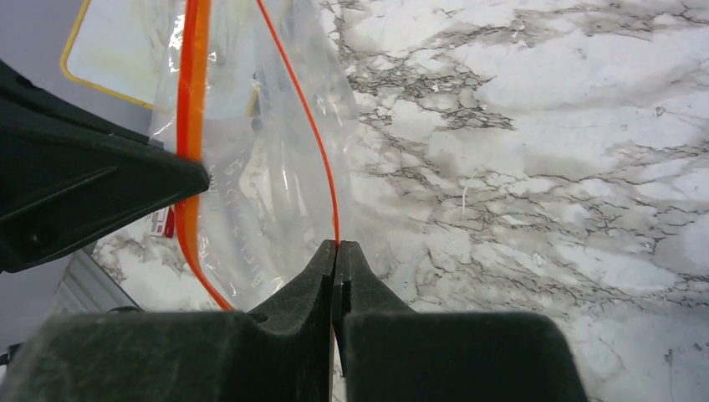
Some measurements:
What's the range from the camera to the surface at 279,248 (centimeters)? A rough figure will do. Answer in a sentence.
In this image, the depth of the surface at 279,248 is roughly 42cm.
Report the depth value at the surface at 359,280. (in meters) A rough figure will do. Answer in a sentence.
The camera sees the surface at 359,280 at a depth of 0.10m.
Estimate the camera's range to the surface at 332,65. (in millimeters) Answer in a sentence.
Along the camera's viewing axis, the surface at 332,65 is 441mm out.
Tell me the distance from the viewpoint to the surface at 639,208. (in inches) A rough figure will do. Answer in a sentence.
Along the camera's viewing axis, the surface at 639,208 is 10in out.
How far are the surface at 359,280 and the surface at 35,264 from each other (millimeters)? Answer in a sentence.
The estimated distance from the surface at 35,264 to the surface at 359,280 is 144mm.
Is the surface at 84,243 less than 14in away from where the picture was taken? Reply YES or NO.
YES.
